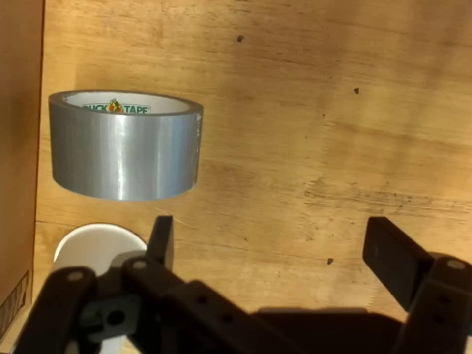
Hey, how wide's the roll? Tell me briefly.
Around 3.3 in across.

